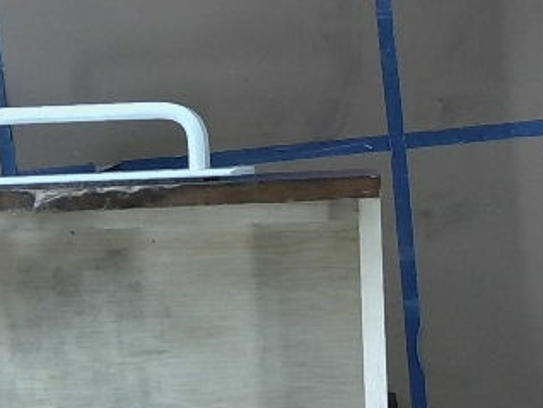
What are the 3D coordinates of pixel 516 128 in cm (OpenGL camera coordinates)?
(15.0, 4.6, -47.6)

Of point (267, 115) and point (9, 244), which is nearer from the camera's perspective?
point (9, 244)

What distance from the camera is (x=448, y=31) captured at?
1.533 ft

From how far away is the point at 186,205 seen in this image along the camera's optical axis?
0.322 meters

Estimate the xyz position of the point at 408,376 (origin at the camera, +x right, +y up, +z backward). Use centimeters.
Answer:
(8.8, -11.0, -51.5)

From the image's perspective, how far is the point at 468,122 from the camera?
0.477 metres

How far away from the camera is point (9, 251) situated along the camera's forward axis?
1.313 ft

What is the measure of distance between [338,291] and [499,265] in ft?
0.505

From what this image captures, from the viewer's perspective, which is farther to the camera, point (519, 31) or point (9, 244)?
point (519, 31)

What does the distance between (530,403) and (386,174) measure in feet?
0.574

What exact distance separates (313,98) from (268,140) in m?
0.038

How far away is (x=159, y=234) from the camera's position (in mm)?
392

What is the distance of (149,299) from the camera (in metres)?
0.396

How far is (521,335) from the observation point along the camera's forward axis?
50.2 cm

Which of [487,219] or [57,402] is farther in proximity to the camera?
[487,219]

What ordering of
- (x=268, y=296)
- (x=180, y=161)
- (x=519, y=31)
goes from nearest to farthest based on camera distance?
(x=268, y=296)
(x=519, y=31)
(x=180, y=161)

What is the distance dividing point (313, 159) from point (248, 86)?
2.38 inches

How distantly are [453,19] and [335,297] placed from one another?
192mm

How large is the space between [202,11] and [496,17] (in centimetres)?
17.8

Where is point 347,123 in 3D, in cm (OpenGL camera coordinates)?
(4.7, 4.9, -48.5)

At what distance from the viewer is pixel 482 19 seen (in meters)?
0.464

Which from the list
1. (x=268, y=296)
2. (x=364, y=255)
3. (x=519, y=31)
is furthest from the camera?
(x=519, y=31)

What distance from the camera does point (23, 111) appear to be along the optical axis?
0.356 metres
